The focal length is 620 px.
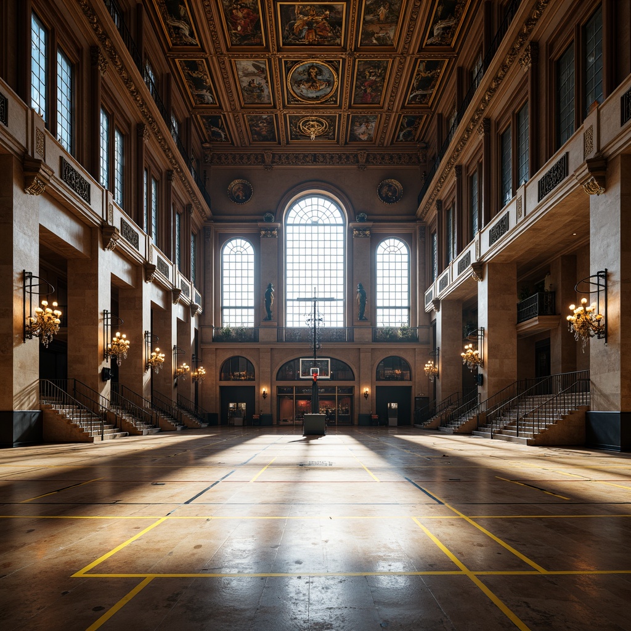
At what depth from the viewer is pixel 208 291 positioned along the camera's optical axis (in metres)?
42.4

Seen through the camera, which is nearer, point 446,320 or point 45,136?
point 45,136

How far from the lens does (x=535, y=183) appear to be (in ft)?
70.4

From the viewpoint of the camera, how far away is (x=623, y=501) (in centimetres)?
804

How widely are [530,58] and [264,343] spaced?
24889 mm

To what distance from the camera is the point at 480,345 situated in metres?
27.9

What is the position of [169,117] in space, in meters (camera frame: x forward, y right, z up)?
(32.34, -7.67, 10.38)

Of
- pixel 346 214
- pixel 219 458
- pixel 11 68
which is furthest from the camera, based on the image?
pixel 346 214

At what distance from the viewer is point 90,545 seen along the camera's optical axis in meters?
5.60

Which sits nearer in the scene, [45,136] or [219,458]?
[219,458]

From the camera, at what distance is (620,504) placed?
7.76 m

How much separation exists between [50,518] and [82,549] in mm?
1640

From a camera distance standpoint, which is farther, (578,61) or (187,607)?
(578,61)

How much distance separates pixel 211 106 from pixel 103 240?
17.1m

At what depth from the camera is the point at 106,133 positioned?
82.6 ft

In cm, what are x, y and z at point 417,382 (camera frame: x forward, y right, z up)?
(4100, 677, -448)

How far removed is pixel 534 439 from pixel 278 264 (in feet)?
87.4

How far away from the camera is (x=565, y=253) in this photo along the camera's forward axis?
1038 inches

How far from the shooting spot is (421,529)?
628cm

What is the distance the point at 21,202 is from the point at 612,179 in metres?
16.0

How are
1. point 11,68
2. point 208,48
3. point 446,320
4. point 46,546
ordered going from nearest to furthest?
point 46,546, point 11,68, point 208,48, point 446,320

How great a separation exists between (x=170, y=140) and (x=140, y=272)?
750cm

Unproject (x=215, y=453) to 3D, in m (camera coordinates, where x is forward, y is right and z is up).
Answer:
(15.70, -2.53, -3.52)
